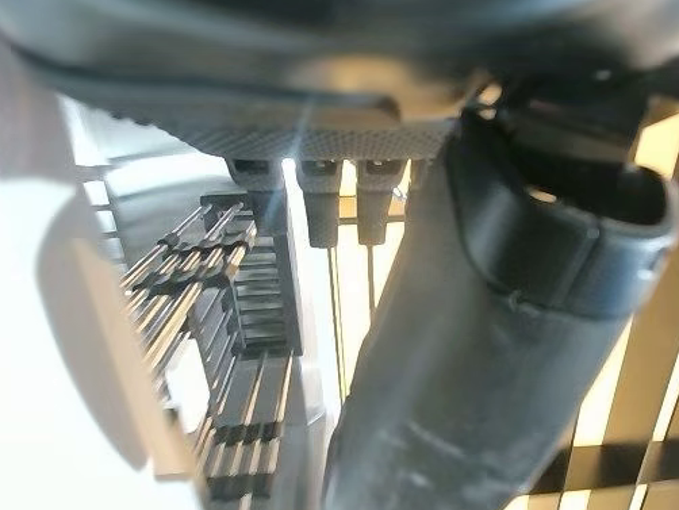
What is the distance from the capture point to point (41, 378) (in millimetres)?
71

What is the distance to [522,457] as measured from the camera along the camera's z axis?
64 mm

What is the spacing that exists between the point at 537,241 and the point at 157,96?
57mm

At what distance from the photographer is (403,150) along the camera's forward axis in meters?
0.078

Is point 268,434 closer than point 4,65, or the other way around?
point 4,65

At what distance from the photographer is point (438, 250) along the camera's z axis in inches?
2.34

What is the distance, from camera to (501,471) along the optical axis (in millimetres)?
65

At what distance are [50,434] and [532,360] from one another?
7.8 centimetres

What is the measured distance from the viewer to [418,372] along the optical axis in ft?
0.212

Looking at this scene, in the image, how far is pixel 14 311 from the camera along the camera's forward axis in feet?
0.224

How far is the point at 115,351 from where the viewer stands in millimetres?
88

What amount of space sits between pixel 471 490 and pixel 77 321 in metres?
0.076

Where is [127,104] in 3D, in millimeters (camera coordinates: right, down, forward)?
(-31, -22, 66)

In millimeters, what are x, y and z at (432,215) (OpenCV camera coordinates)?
(14, -6, 61)

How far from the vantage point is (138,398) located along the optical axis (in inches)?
3.60

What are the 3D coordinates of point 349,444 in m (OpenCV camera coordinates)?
(0.002, 0.038, 0.081)

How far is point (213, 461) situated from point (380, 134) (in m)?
0.367

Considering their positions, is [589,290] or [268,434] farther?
[268,434]

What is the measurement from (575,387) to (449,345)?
0.020 meters

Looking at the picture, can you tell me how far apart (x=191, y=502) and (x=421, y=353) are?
0.075 meters

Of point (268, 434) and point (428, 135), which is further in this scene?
point (268, 434)
